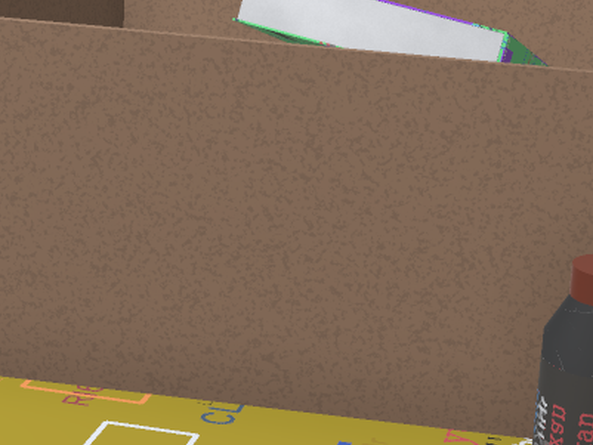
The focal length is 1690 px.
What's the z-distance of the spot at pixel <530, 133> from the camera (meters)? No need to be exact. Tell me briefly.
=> The spot at pixel <530, 133> sits about 0.72 m away.
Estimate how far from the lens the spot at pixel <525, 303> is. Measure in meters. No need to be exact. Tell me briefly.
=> Looks like 0.74 m.
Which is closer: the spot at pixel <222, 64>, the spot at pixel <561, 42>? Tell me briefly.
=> The spot at pixel <222, 64> is closest.
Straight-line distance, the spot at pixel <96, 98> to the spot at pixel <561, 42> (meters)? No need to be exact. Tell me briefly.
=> Looks like 0.32 m.
